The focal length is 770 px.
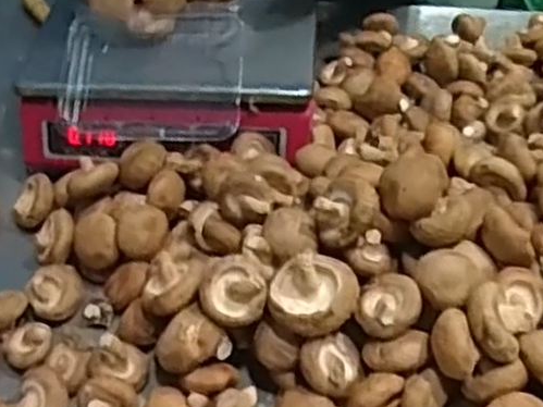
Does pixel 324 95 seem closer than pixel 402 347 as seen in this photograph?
No

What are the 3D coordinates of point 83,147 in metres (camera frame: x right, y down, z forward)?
(-0.191, -0.057, 0.767)

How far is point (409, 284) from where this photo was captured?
1.910 feet

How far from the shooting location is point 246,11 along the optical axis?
0.812m

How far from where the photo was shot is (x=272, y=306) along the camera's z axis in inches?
23.14

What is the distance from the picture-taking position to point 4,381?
640 mm

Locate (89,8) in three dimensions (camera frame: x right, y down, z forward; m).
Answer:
(-0.180, -0.193, 0.744)

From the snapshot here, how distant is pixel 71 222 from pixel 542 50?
0.574 m

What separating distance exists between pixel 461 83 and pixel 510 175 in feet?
0.686

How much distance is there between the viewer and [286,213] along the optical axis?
0.624 m

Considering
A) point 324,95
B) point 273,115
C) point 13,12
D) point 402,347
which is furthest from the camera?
point 13,12

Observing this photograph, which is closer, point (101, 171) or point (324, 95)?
point (101, 171)

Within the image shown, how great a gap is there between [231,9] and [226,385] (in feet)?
1.175

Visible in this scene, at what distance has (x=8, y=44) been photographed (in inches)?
39.65

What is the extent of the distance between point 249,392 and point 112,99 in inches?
12.92

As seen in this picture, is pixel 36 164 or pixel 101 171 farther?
pixel 36 164

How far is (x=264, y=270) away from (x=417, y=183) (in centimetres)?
13.5

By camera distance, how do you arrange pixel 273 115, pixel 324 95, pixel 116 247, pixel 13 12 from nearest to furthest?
pixel 116 247
pixel 273 115
pixel 324 95
pixel 13 12

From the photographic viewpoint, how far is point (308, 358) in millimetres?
585

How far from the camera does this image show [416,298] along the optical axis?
0.574 metres

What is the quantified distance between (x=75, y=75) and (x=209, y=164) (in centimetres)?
16.5

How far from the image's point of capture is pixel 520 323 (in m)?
0.553

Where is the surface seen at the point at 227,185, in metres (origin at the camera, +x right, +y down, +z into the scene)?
(-0.038, -0.016, 0.661)
